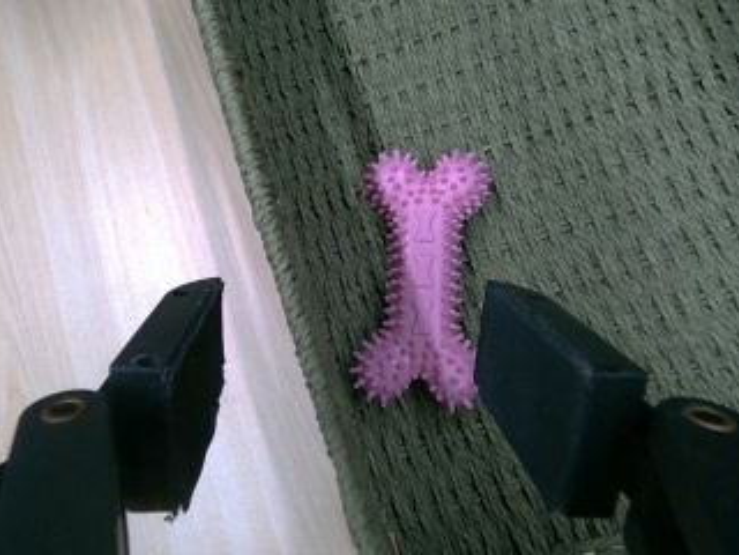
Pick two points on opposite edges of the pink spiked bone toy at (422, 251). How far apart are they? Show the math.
Actual span ≈ 9.2 cm
Opposite edges: (415, 378), (427, 172)
Span in the image = sqrt((427 - 415)^2 + (378 - 172)^2) = 206 px
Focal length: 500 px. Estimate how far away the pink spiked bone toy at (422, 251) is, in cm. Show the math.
Distance = focal length * actual span / span in the image = 500 * 9.2 / 206 = 22.3 cm
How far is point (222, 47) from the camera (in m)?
0.157
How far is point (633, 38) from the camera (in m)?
0.254
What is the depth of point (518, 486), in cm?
22.4
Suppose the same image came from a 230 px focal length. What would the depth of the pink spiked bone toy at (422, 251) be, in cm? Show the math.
Distance = focal length * actual span / span in the image = 230 * 9.2 / 206 = 10.3 cm
